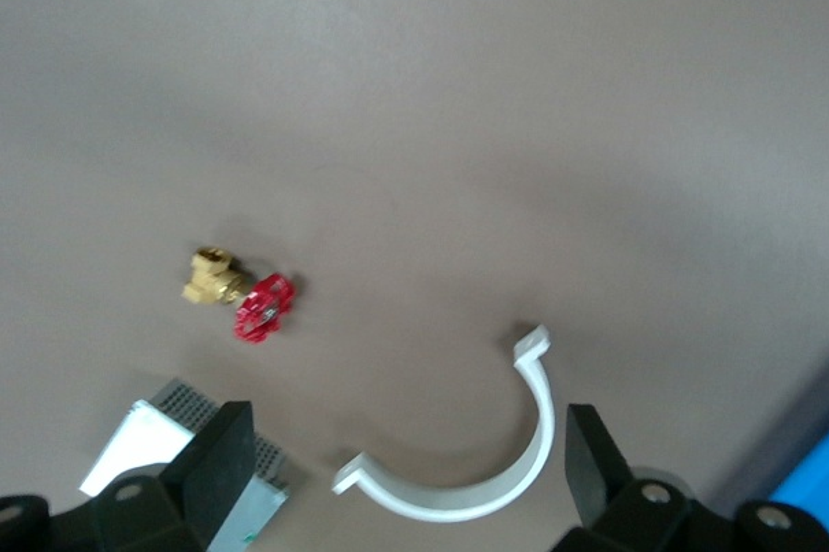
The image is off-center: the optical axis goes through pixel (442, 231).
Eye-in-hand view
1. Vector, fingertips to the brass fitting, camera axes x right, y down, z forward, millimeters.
(-146, -26, 202)
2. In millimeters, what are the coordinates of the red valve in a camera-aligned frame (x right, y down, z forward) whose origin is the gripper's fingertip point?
(-107, -14, 188)
